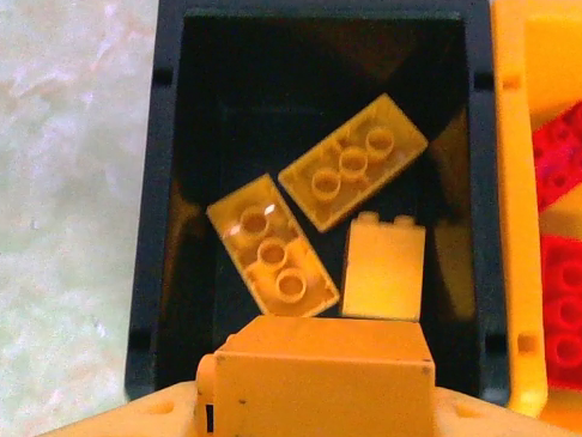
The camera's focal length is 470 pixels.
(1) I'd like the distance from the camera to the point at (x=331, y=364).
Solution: 3.0 inches
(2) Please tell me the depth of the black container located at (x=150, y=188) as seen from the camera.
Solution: 6.3 inches
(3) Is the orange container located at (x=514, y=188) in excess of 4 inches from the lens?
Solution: yes
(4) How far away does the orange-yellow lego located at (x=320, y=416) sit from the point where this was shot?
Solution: 3.0 inches
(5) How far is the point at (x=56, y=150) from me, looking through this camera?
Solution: 9.7 inches
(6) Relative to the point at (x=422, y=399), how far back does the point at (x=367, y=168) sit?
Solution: 5.4 inches
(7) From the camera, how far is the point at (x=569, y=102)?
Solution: 8.8 inches
